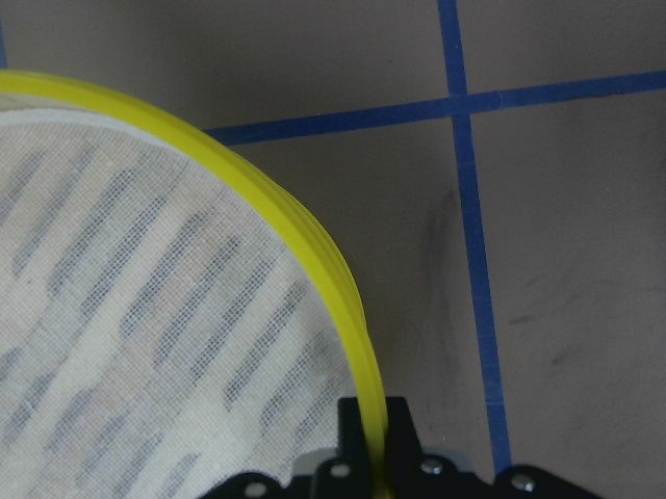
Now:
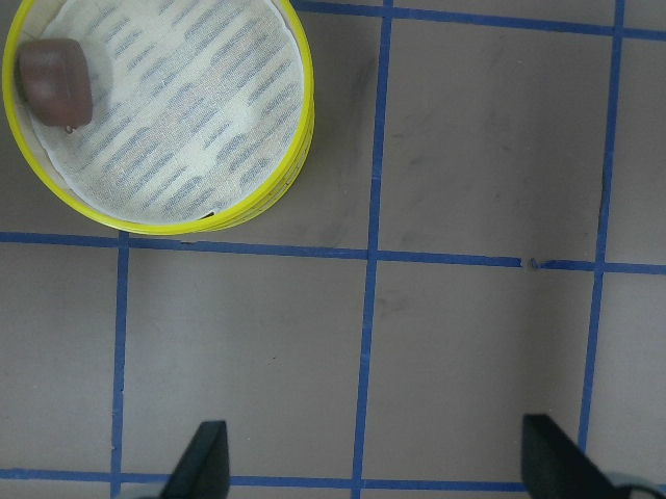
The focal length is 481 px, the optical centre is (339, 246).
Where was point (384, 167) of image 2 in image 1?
[505, 381]
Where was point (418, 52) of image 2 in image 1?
[528, 165]
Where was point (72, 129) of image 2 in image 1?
out of view
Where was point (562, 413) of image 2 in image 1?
out of view
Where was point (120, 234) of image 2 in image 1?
out of view
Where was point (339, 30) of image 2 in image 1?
[380, 156]
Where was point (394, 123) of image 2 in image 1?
[509, 298]
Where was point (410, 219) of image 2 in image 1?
[570, 464]
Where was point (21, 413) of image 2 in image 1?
out of view
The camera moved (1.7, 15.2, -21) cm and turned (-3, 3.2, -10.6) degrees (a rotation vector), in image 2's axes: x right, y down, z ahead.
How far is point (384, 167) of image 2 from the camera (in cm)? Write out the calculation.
Match in image 1: (505, 381)
Lens distortion: small
With the camera's turn undone = (505, 381) rotated by (3, -3.2, 10.6) degrees = (449, 377)
Parallax in y = 377 - 167 = 210 px
Pixels from centre = 377 - 246 = 131 px
Depth = (focal length * move down - pixels from centre * move ahead) / parallax = (481 * 15.2 - 131 * (-21)) / 210 = (7311.2 - (-2751)) / 210 = 10062.2 / 210 = 47.9 cm
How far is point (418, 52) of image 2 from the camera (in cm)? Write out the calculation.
Match in image 1: (528, 165)
Lens distortion: small
With the camera's turn undone = (528, 165) rotated by (3, -3.2, 10.6) degrees = (513, 174)
Parallax in y = 174 - 52 = 122 px
Pixels from centre = 174 - 246 = -72 px
Depth = (focal length * move down - pixels from centre * move ahead) / parallax = (481 * 15.2 - (-72) * (-21)) / 122 = (7311.2 - 1512) / 122 = 5799.2 / 122 = 47.5 cm
